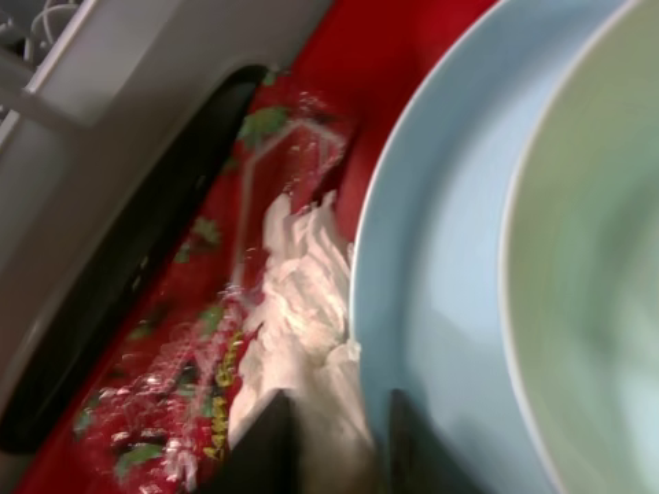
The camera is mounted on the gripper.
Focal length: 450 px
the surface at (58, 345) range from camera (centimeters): 13.7
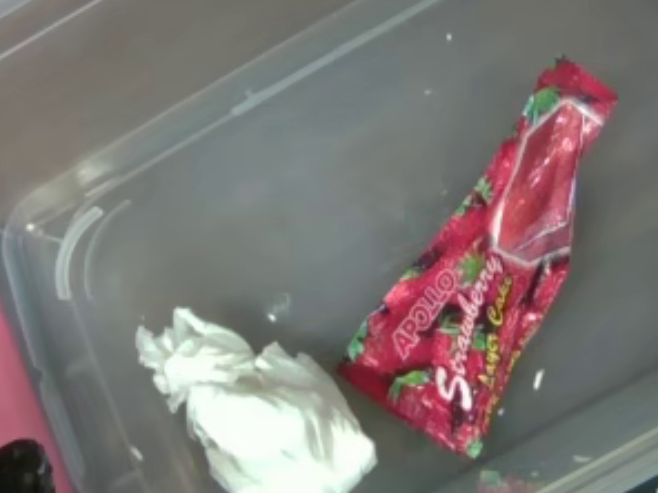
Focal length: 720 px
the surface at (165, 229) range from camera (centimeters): 28.8
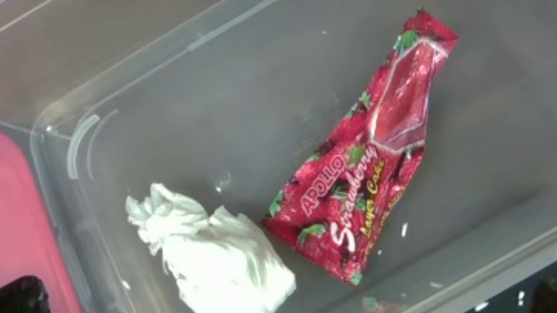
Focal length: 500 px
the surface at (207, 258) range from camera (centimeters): 21.9
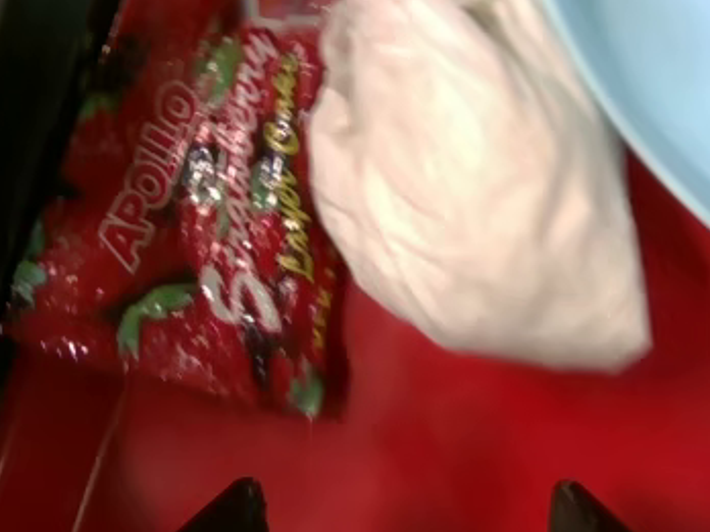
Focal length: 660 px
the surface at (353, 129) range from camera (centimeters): 8.6
